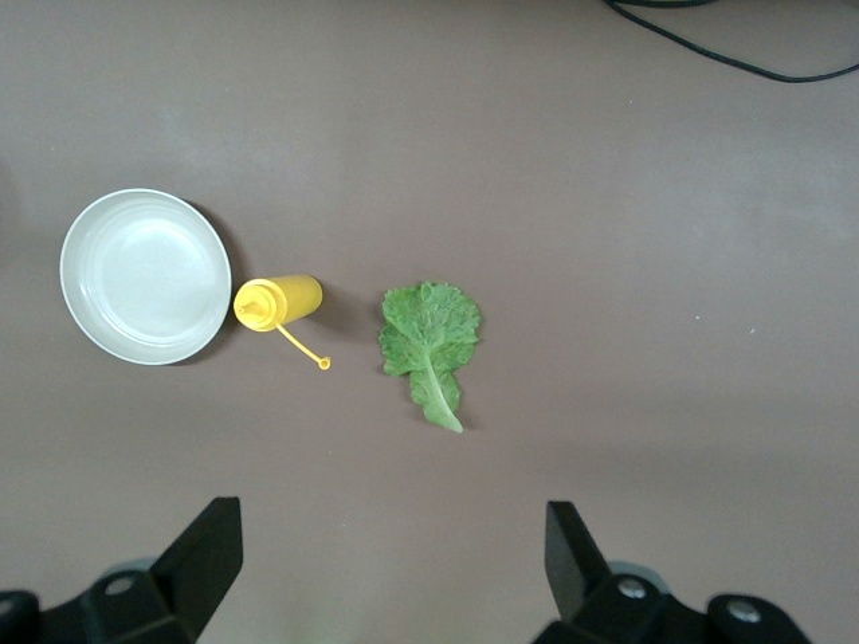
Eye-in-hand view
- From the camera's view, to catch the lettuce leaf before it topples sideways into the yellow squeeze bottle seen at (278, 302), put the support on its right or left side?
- left
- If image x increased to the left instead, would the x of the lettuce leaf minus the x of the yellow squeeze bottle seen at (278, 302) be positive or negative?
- negative
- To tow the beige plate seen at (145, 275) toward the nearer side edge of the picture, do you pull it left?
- yes
